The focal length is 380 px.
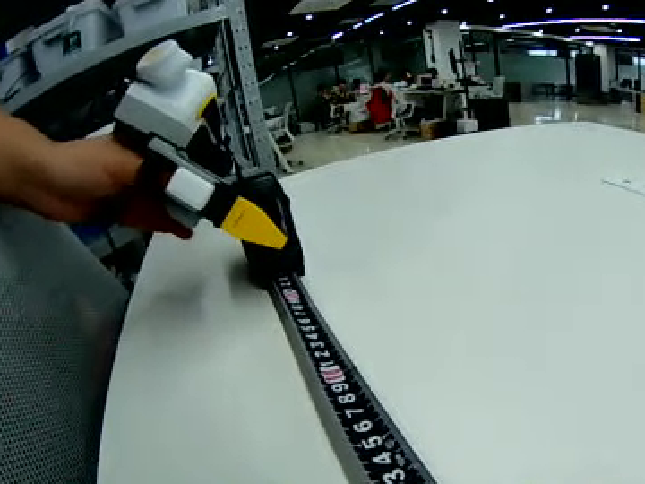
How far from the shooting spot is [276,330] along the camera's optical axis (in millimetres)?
253

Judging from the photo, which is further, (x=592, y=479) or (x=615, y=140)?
(x=615, y=140)

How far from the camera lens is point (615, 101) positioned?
4.65m

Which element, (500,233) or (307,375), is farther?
(500,233)

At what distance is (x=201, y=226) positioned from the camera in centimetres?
56.0

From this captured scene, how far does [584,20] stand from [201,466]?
24.882 ft

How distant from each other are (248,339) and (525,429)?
185 millimetres

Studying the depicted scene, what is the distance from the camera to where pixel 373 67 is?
6112mm

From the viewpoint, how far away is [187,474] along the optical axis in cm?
15.6

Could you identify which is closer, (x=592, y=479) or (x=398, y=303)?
(x=592, y=479)

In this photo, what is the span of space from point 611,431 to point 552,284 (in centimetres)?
12.7

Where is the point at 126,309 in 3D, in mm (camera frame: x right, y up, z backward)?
(-225, -63, -384)

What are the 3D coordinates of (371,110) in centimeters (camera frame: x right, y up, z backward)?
(63.3, 194.5, -530.3)

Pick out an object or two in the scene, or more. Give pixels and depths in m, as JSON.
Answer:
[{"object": "blade", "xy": [348, 402], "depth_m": 0.166}]

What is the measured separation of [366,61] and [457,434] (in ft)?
22.49

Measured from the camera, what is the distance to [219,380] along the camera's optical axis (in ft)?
0.72

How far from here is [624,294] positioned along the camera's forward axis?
19.1 centimetres

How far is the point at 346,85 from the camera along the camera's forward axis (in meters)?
6.17
